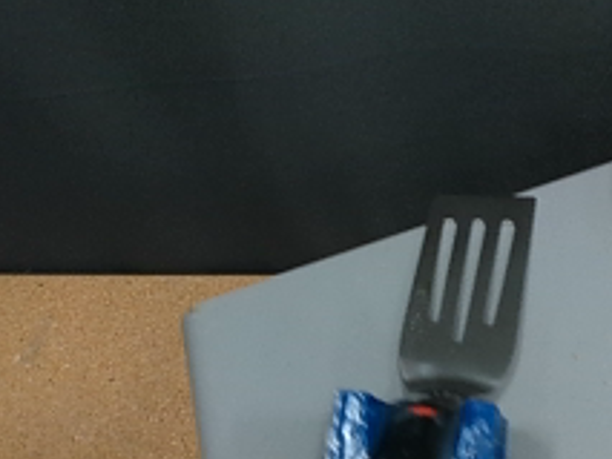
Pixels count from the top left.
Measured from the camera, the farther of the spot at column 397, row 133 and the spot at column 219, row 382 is the spot at column 397, row 133.
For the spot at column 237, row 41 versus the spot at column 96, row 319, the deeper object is the spot at column 96, row 319.
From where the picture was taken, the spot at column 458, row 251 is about 33.9 centimetres away.
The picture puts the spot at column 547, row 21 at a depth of 46.7 centimetres.
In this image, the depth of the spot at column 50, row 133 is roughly 59.8 centimetres.
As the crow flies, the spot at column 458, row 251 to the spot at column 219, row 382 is 10.5 centimetres.
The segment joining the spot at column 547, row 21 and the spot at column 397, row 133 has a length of 11.9 centimetres.
